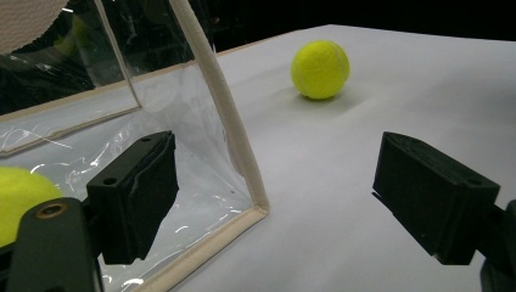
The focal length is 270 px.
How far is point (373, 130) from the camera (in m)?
0.26
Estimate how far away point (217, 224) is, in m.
0.18
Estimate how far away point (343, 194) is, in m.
0.20
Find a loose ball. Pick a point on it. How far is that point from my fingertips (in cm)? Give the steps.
Where the fingertips would meet: at (281, 150), depth ≈ 11.2 cm
Loose ball: at (320, 68), depth ≈ 28.6 cm
Ahead = object depth − fingertip depth = 28.6 − 11.2 = 17.4 cm
Right of the fingertips ≈ 5.8 cm
Down from the fingertips ≈ -8.6 cm
Straight-line distance = √(ahead² + right² + down²) = √(17.4² + 5.8² + (-8.6)²) = 20.3 cm
